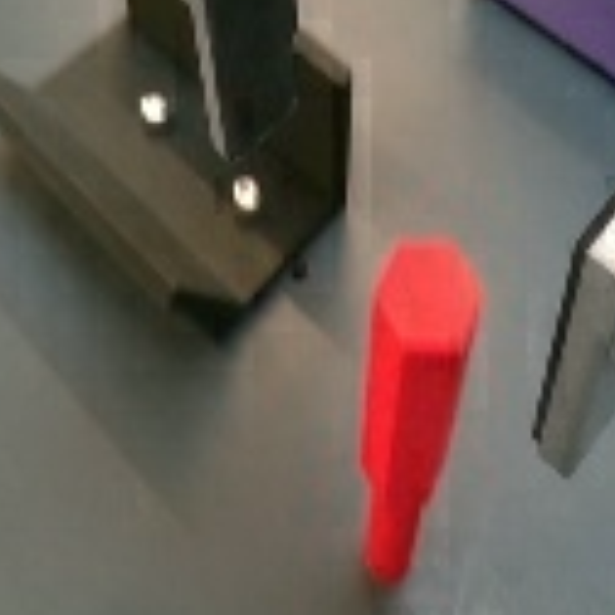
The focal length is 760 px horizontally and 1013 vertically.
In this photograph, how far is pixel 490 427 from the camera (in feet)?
0.83

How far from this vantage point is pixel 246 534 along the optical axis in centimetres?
23.7

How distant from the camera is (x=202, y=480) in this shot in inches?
9.68

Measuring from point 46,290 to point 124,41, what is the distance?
9.6 centimetres

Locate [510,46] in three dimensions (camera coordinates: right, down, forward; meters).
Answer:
(0.091, -0.087, 0.344)

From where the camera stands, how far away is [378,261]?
0.943 ft

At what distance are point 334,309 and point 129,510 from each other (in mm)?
89

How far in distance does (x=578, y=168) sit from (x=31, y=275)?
0.21 metres

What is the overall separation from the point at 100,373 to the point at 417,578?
119mm

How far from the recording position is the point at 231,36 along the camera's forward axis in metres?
0.16

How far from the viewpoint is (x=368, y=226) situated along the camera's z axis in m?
0.29

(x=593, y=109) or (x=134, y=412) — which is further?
(x=593, y=109)

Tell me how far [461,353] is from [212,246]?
0.15m

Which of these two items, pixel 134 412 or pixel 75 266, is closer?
pixel 134 412

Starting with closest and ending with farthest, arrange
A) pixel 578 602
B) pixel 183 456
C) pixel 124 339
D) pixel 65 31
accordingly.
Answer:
pixel 578 602 < pixel 183 456 < pixel 124 339 < pixel 65 31

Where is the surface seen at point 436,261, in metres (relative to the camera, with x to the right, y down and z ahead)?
(0.027, -0.007, 0.158)

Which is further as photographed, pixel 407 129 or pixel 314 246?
pixel 407 129

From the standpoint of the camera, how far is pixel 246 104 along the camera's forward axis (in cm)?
16.7

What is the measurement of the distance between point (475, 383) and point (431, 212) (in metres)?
0.06

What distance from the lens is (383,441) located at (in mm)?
174

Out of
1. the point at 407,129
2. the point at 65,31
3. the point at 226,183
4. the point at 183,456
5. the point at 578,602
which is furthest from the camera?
the point at 65,31

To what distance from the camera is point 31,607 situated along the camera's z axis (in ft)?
0.74

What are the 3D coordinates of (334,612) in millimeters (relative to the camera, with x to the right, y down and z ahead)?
(8, 69, 225)
